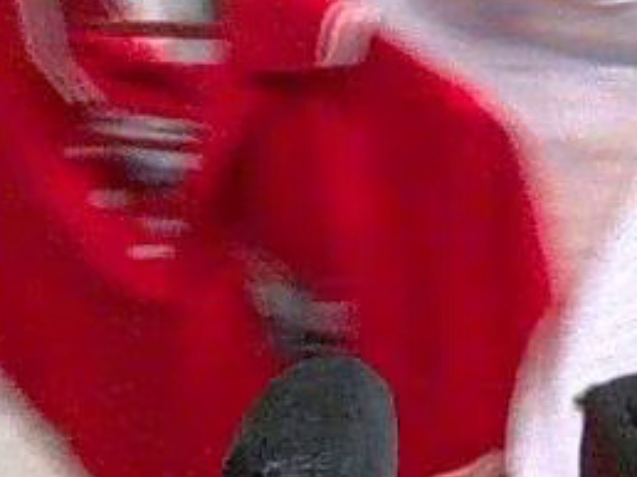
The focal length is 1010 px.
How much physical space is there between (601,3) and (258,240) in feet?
0.58

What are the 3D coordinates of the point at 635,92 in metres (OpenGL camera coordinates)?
(0.137, 0.063, -0.434)

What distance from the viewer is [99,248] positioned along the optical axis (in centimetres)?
46.4

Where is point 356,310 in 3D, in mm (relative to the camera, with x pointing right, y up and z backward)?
(16, -30, -421)

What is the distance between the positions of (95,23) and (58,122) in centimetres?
4.7

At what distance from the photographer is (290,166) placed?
0.41 meters

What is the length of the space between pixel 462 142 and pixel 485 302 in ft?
0.20

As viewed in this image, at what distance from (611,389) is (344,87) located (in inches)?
12.48

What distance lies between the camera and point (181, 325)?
0.45 metres

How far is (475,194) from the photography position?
0.38m

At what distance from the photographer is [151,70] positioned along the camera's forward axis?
18.38 inches

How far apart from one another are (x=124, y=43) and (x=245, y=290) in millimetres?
128

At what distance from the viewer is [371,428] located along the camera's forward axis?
81mm

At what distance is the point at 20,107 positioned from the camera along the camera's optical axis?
1.558 feet

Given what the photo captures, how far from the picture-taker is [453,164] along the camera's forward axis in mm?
383

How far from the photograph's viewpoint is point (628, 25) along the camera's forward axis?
427 mm

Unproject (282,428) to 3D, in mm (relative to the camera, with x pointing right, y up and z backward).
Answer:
(-3, -15, -77)
